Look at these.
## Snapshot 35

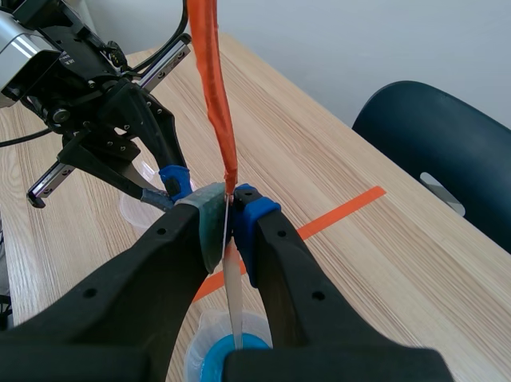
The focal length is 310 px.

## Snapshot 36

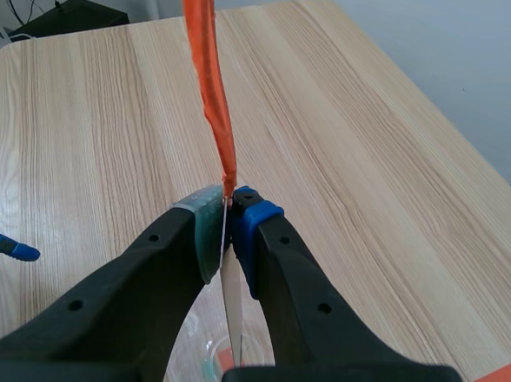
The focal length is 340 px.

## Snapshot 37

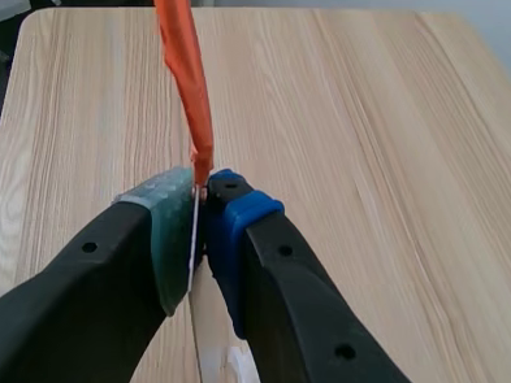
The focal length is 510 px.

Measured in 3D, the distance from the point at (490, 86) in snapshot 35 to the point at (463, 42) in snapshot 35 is 13 cm.
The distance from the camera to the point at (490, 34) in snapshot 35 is 72 cm.
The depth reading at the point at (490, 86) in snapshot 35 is 77 cm.
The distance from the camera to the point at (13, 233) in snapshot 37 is 43 cm.
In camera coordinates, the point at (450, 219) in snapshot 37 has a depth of 49 cm.
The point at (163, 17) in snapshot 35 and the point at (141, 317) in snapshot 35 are 124 cm apart.
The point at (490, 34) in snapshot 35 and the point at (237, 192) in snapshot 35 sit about 88 cm from each other.
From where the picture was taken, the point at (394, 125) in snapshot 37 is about 56 cm away.
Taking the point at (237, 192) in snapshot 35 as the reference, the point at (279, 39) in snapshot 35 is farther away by 84 cm.
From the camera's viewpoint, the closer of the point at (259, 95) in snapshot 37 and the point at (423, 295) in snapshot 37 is the point at (423, 295) in snapshot 37.
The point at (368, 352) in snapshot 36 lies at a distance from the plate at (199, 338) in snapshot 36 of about 29 cm.
